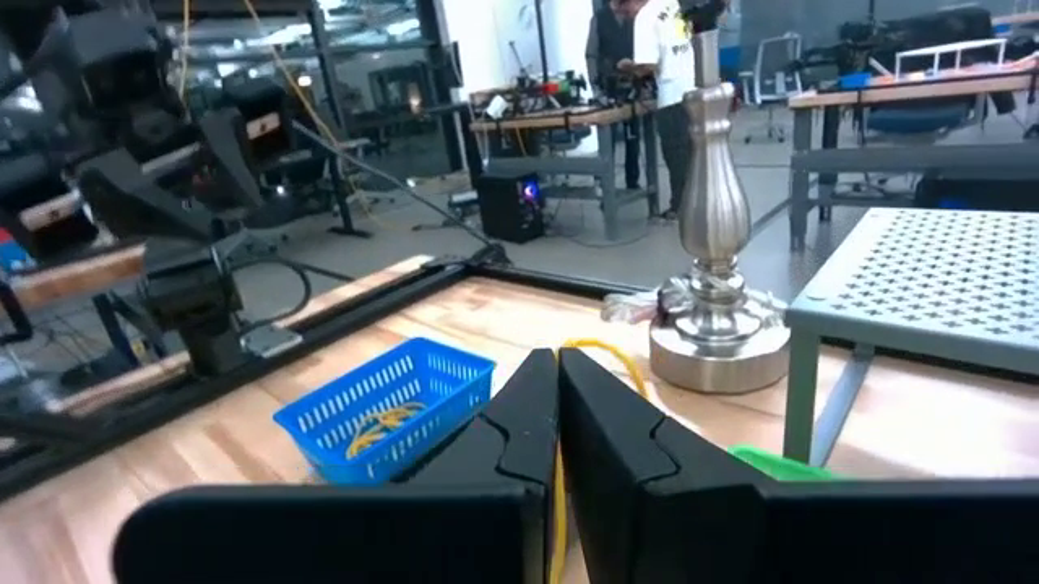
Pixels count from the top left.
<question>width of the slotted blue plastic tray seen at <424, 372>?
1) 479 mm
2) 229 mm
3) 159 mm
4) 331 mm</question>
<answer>3)</answer>
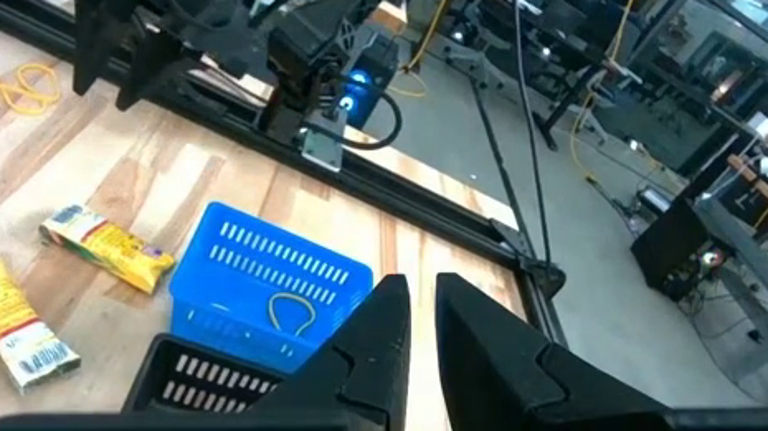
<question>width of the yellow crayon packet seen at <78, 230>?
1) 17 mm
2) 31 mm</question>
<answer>2)</answer>
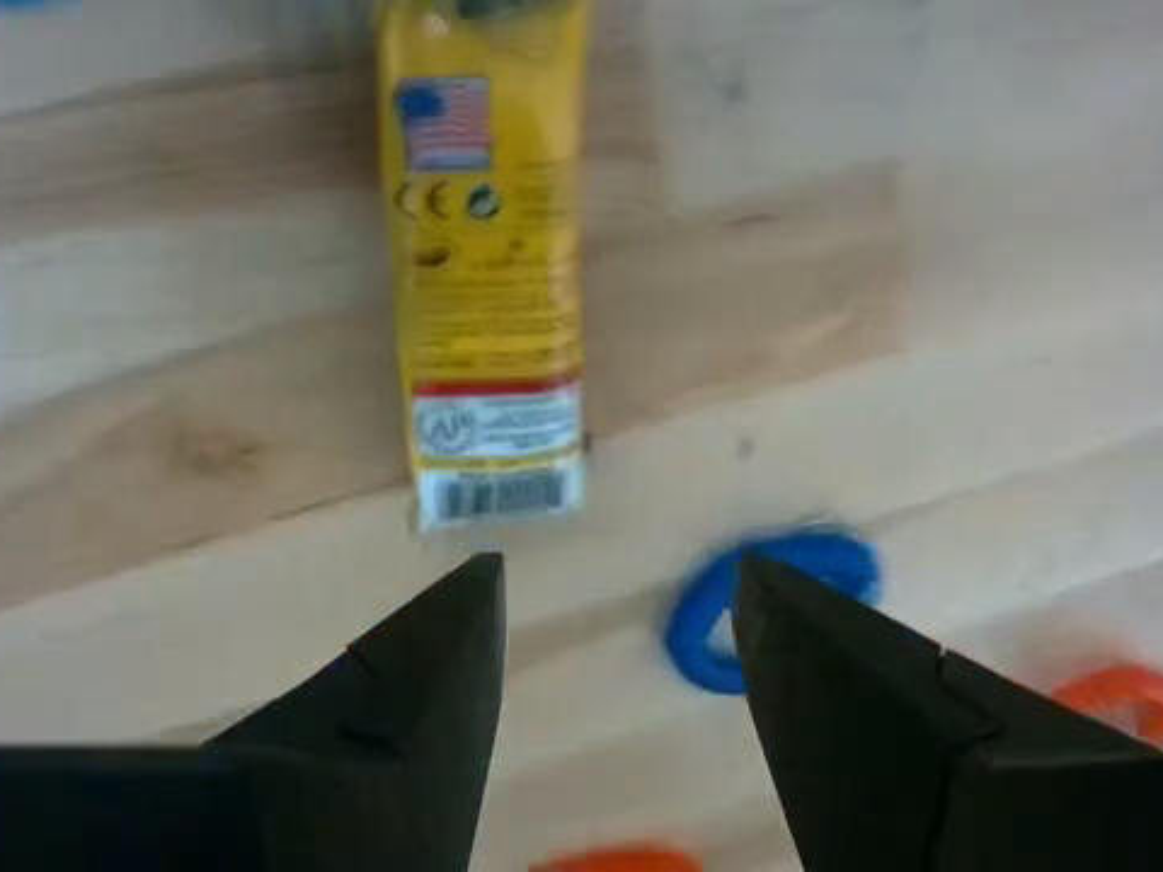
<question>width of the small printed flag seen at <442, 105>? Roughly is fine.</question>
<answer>13 mm</answer>
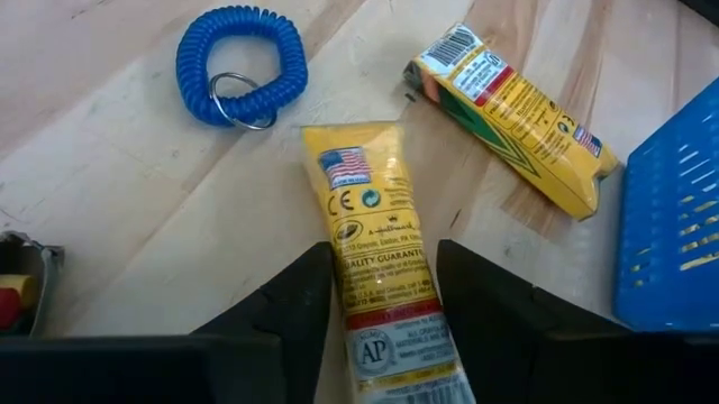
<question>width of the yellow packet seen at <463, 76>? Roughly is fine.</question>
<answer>32 mm</answer>
